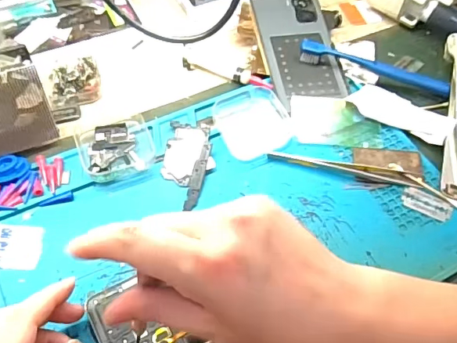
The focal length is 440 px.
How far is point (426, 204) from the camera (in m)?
0.378
